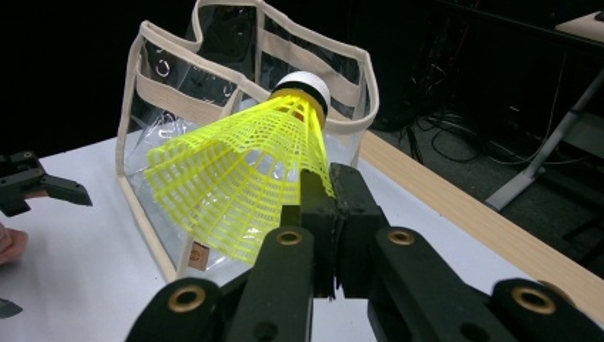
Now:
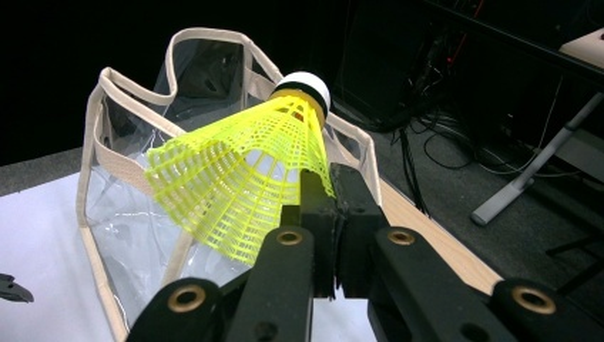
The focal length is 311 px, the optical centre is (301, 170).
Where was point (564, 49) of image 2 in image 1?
[562, 28]
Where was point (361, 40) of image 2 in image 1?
[363, 44]
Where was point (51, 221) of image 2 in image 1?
[93, 173]
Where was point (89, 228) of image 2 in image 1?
[125, 177]
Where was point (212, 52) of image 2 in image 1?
[229, 16]
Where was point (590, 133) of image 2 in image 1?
[596, 115]
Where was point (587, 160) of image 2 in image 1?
[596, 142]
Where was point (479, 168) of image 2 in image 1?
[488, 161]
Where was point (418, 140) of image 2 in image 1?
[425, 136]
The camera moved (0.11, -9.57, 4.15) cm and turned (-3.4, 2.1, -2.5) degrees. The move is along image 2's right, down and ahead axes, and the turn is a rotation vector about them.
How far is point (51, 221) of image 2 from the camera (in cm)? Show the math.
Same point in image 1: (93, 173)
Lens distortion: small
Without the rotation = (93, 173) rotated by (3.4, -2.1, 2.5) degrees = (76, 145)
Parallax in y = 145 − 221 = -76 px
Pixels from centre = 145 − 170 = -25 px
Depth = (focal length × move down − pixels from centre × move ahead) ÷ parallax = (311 × (-9.57) − (-25) × 4.15) ÷ (-76) = (-2976.27 − (-103.75)) ÷ (-76) = -2872.52 ÷ (-76) = 37.8 cm
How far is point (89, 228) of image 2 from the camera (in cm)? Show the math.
Same point in image 1: (125, 177)
Lens distortion: small
Without the rotation = (125, 177) rotated by (3.4, -2.1, 2.5) degrees = (110, 150)
Parallax in y = 150 − 228 = -78 px
Pixels from centre = 150 − 170 = -20 px
Depth = (focal length × move down − pixels from centre × move ahead) ÷ parallax = (311 × (-9.57) − (-20) × 4.15) ÷ (-78) = (-2976.27 − (-83)) ÷ (-78) = -2893.27 ÷ (-78) = 37.1 cm
